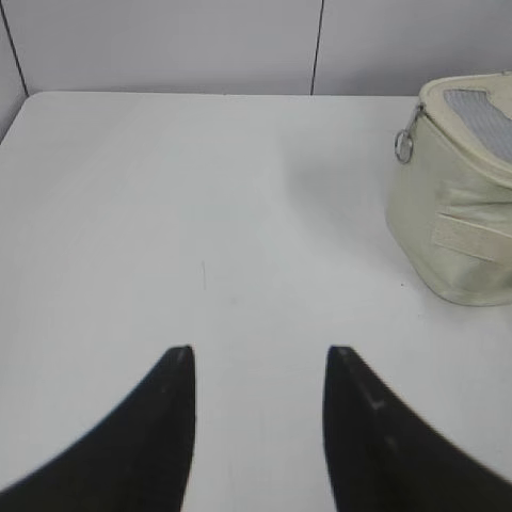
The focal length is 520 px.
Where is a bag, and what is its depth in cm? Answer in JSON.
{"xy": [482, 229], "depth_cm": 41.0}
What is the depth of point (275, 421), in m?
0.383
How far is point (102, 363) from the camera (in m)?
0.418
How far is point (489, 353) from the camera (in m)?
0.428
